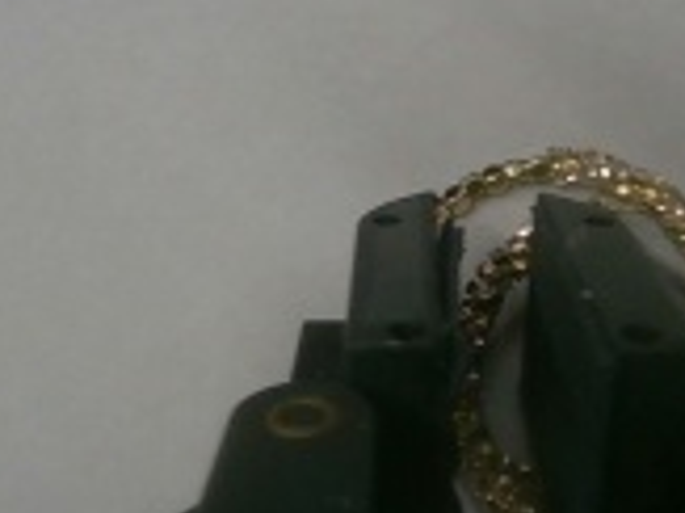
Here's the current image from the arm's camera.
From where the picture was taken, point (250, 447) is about 7 centimetres away.
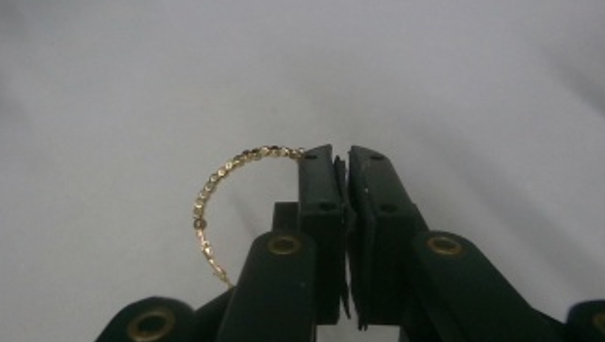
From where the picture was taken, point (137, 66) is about 20 centimetres away.
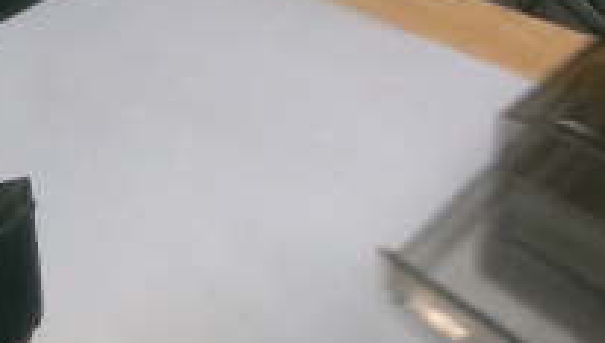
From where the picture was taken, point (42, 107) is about 46 centimetres away.
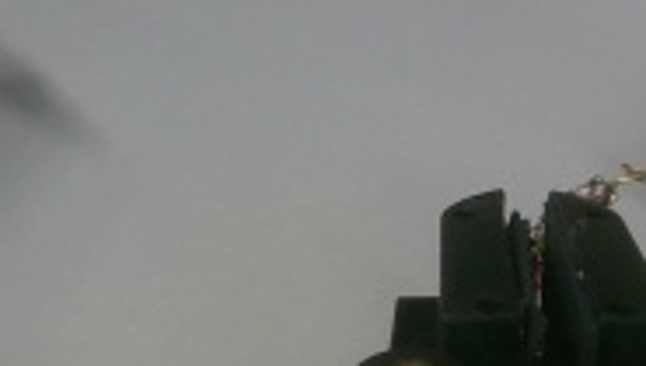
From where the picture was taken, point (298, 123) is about 33 centimetres away.
